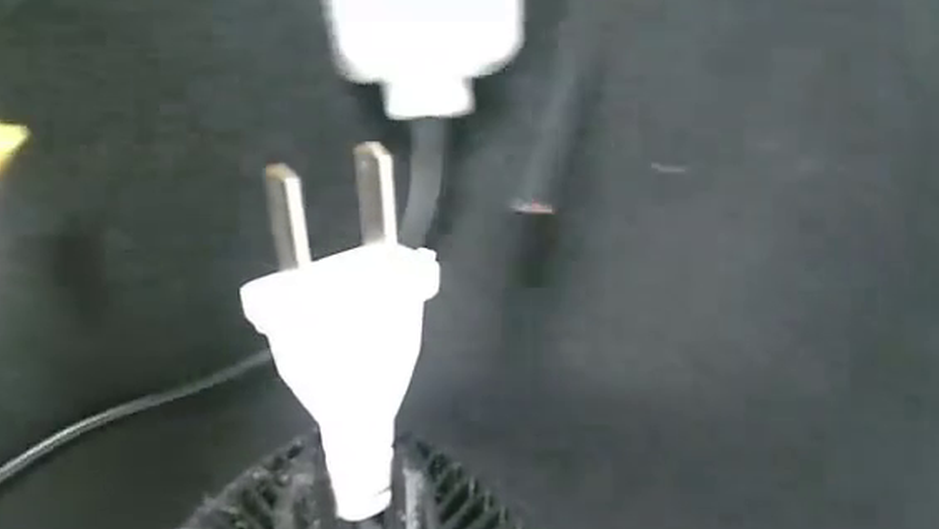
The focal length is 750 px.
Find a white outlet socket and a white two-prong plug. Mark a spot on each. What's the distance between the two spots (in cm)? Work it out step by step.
White outlet socket: pixel (422, 27), depth: about 13.1 cm
White two-prong plug: pixel (343, 343), depth: about 11.4 cm
Gap in the image plane: about 5.6 cm
Depth gap = 13.1 - 11.4 = 1.7 cm
Straight-line distance = sqrt(gap in the image plane^2 + depth gap^2) = sqrt(5.6^2 + 1.7^2) = 5.9 cm
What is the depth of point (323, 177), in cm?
15.3
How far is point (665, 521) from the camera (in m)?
0.168
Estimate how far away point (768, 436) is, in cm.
16.5
